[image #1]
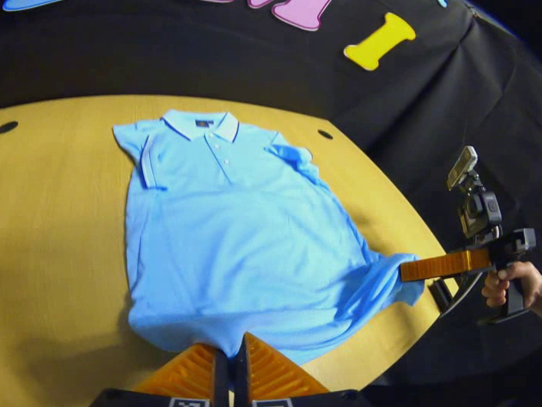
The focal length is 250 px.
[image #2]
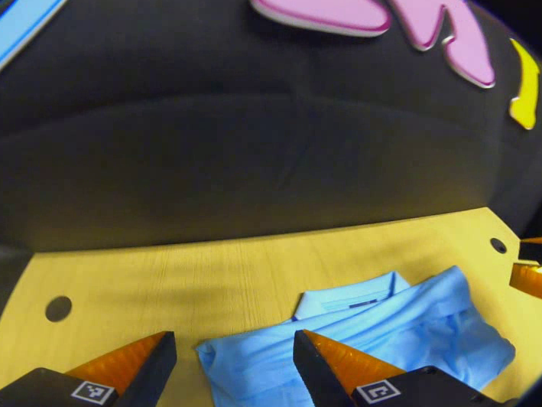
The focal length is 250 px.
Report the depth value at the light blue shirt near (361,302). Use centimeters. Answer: 28.3 centimetres.
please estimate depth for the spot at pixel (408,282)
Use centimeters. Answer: 31.5 centimetres.
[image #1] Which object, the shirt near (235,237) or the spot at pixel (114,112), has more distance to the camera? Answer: The spot at pixel (114,112).
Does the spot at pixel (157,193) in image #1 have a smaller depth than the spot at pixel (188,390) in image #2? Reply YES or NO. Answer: NO.
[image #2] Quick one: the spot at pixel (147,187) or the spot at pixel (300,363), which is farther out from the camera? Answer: The spot at pixel (147,187).
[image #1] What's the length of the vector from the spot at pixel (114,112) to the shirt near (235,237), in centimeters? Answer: 40.4 centimetres.
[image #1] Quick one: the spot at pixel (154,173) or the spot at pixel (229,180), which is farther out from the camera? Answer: The spot at pixel (229,180).
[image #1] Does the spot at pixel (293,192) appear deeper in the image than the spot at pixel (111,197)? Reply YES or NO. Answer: YES.
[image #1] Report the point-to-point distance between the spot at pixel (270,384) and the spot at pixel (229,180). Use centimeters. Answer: 34.5 centimetres.
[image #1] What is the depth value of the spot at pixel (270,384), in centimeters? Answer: 7.5 centimetres.
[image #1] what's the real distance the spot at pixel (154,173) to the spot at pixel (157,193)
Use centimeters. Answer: 4.3 centimetres.
